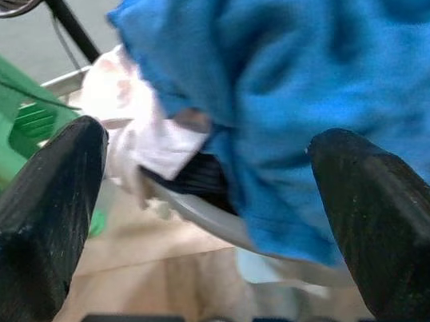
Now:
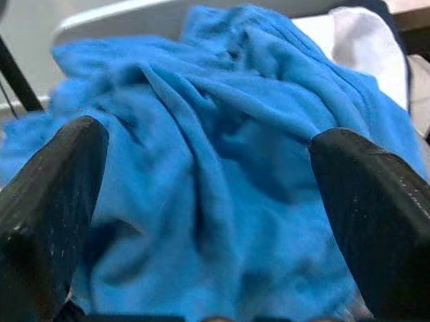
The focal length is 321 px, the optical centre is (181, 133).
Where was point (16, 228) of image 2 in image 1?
on the gripper
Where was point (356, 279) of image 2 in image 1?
on the gripper
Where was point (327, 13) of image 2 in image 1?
out of view
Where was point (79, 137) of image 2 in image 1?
on the gripper
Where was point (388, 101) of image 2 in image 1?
out of view
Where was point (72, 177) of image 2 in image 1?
on the gripper
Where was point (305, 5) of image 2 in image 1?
out of view
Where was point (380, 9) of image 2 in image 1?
out of view
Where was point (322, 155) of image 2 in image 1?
on the gripper
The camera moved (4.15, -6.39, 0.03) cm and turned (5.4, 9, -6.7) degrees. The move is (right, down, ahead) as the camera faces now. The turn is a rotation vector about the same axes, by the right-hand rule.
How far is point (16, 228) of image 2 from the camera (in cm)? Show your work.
In image 1: it moves with the camera, so can't triangulate
Estimated depth ≈ 5.7 cm
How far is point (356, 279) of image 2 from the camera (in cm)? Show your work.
In image 1: it moves with the camera, so can't triangulate
Estimated depth ≈ 7.9 cm
